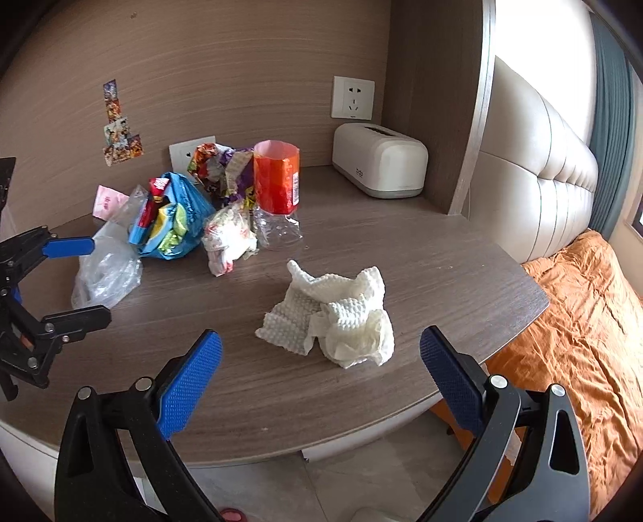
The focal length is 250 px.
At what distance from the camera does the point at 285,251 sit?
0.253 metres

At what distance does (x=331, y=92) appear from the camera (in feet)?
1.219

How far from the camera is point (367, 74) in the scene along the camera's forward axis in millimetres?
363

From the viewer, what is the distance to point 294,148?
0.220m

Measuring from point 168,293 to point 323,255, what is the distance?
159mm

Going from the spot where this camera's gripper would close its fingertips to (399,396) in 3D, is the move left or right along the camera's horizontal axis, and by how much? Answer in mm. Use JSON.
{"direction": "right", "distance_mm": 51}

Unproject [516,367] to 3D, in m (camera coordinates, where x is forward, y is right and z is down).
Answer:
(0.412, 0.469, 0.250)

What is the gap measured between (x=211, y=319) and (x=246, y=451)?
4.27 inches

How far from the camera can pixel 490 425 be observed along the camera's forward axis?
4.5 centimetres

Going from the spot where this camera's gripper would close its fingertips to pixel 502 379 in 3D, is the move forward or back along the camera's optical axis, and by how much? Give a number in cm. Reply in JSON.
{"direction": "back", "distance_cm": 6.7}

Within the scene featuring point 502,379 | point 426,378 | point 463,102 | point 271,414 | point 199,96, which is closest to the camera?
point 502,379

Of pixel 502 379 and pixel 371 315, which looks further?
pixel 371 315

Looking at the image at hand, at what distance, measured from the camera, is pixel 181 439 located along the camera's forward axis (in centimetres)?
10.7

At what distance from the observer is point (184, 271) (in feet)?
0.728

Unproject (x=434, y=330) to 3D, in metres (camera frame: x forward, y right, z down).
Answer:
(0.098, 0.050, 0.029)

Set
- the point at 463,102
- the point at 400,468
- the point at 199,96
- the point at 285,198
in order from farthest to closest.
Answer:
the point at 400,468 → the point at 199,96 → the point at 463,102 → the point at 285,198

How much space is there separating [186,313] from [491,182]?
601 mm

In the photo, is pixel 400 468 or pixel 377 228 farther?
pixel 400 468

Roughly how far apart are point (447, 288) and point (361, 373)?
128mm

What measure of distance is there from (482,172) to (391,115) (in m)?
0.242

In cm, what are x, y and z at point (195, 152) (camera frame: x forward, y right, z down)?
(26.6, -16.3, -14.4)

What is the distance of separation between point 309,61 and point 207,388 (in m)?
0.476

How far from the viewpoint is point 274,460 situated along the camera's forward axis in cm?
63.9

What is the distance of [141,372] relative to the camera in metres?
0.136

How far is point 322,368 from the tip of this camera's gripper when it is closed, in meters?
0.045

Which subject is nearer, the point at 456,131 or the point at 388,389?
the point at 388,389

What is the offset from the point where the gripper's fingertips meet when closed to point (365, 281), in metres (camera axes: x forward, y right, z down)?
(0.044, 0.031, -0.024)
